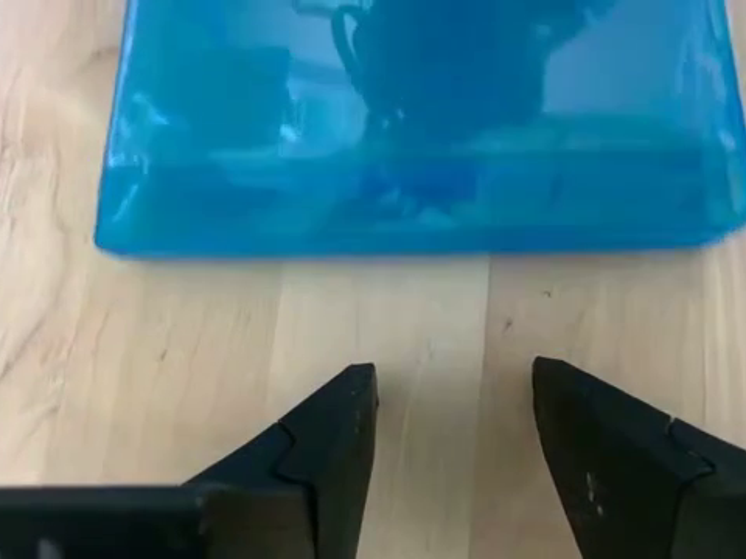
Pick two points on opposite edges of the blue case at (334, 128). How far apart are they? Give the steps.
True size ~ 14.0 cm
Endpoints: (111, 128), (745, 128)
Apparent size = 745 - 111 = 634 px
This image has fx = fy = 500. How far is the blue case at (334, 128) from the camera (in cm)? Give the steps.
Depth = focal length * true size / apparent size = 500 * 14.0 / 634 = 11.0 cm
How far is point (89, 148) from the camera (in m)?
0.120
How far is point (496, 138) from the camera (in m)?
0.107
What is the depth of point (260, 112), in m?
0.111
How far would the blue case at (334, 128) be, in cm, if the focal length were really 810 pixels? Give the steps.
Depth = focal length * true size / apparent size = 810 * 14.0 / 634 = 17.9 cm
